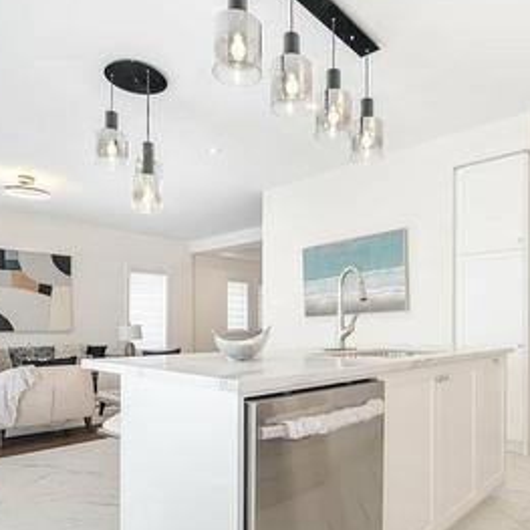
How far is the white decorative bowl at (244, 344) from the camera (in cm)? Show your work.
Endpoints: (213, 339), (268, 336)
True size ≈ 19.1 cm
Size in the image = √((268 - 213)² + (339 - 336)²) = 55 px
Focal length ≈ 420 px
Depth = focal length × true size / size in the image = 420 × 19.1 / 55 = 145.9 cm
